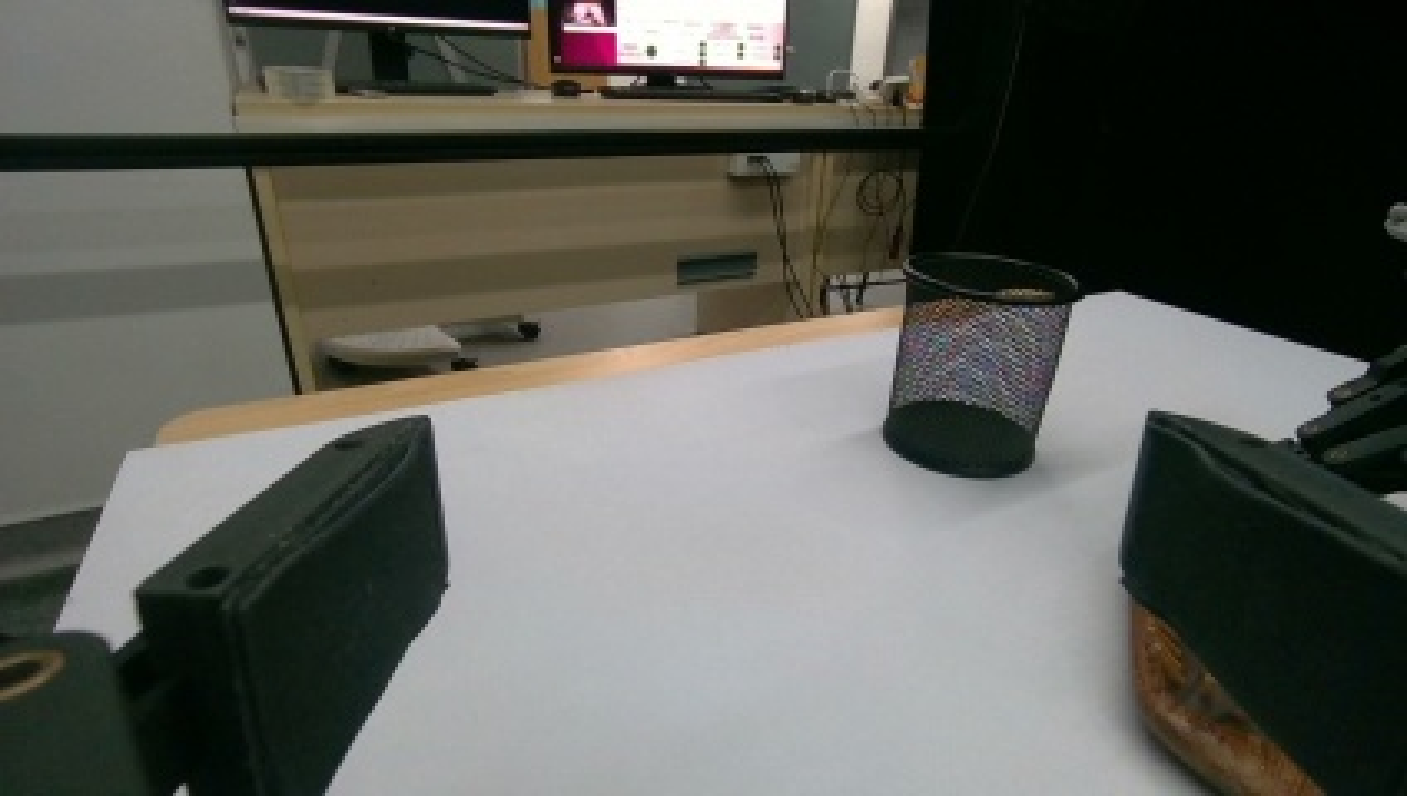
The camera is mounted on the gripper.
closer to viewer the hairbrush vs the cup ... The hairbrush.
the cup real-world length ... 125 millimetres.
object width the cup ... 76 millimetres.
